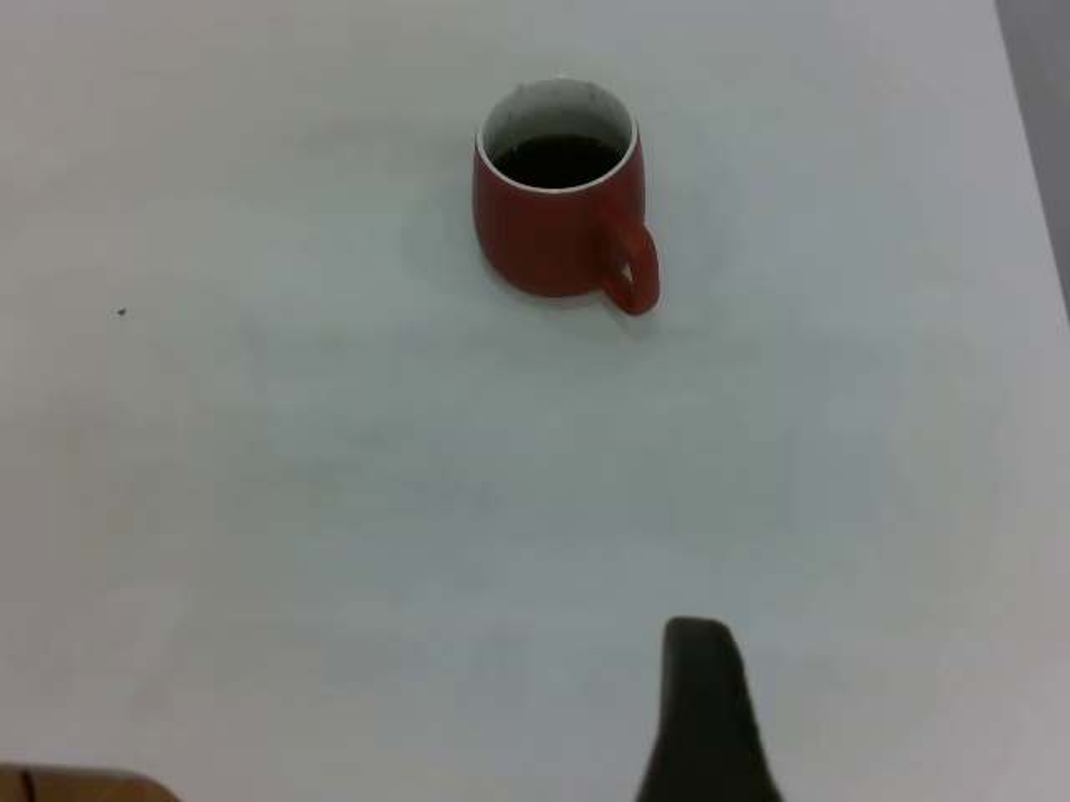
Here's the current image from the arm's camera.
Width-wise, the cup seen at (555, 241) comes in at 9 cm.
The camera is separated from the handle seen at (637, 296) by 52 cm.
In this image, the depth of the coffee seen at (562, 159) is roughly 55 cm.
